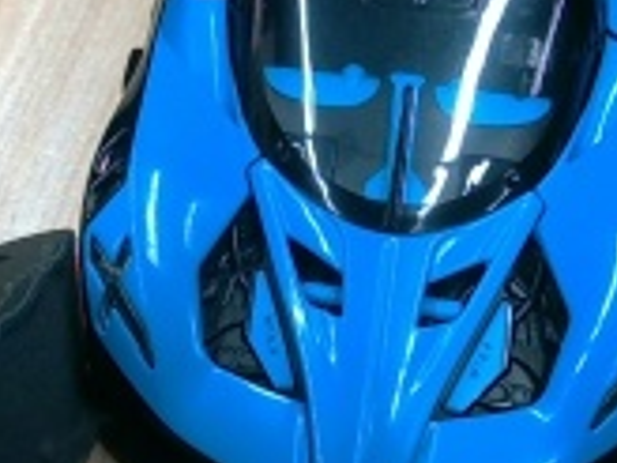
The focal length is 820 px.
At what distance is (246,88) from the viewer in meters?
0.09

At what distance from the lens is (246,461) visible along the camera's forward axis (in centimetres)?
7.6

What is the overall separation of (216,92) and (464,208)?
2.9 cm

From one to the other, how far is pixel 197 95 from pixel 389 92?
2.0cm

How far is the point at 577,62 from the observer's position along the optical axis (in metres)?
0.09

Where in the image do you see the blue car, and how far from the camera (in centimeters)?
(396, 216), 8.2 centimeters

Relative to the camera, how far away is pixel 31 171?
12.1 centimetres

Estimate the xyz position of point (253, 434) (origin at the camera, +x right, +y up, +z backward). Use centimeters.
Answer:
(-0.5, -1.9, -7.6)

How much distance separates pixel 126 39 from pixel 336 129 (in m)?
0.06

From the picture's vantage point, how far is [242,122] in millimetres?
87

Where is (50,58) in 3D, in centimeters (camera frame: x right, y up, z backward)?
(-4.1, 2.7, -13.2)

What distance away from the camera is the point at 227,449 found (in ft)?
0.25

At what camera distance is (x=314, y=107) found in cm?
8.9

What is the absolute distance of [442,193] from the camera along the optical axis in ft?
0.27
